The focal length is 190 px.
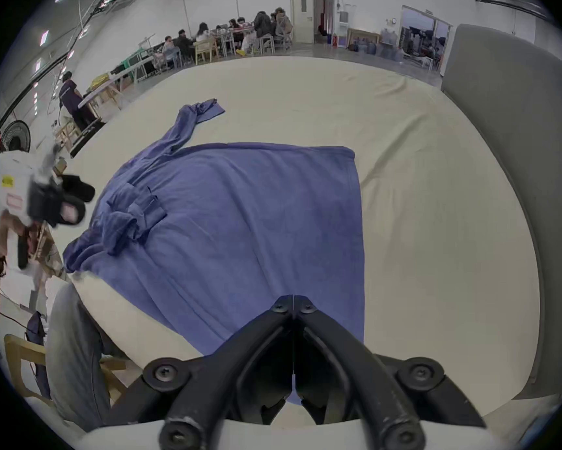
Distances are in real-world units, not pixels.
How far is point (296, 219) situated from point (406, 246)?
0.536 ft

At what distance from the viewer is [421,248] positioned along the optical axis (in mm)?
213

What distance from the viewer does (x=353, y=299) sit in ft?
0.641

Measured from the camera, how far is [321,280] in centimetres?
21.1

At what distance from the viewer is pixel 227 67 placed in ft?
2.659

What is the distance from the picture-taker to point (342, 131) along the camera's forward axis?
0.355 metres

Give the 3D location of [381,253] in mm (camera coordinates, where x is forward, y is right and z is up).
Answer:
(219, 132, -39)

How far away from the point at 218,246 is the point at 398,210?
10.68 inches

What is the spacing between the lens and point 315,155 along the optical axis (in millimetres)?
316

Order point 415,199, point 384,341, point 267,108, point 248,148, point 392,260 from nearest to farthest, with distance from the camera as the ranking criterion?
point 384,341
point 392,260
point 415,199
point 248,148
point 267,108

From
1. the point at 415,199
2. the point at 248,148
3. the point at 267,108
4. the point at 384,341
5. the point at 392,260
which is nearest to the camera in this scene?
the point at 384,341

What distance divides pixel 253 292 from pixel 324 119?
396mm

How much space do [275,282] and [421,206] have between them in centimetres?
26.0

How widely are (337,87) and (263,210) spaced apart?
559 millimetres

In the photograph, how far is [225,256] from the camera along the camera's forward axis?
0.236m

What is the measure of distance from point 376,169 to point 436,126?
1.202 feet

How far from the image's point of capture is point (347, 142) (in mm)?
333

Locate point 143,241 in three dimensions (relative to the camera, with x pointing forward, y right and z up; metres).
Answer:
(0.256, -0.233, -0.031)

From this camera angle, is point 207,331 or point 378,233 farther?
point 378,233

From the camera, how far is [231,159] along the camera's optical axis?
332mm

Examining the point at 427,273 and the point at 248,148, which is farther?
the point at 248,148

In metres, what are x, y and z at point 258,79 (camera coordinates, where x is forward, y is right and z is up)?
(0.594, -0.101, 0.586)

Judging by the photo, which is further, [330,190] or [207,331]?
[330,190]
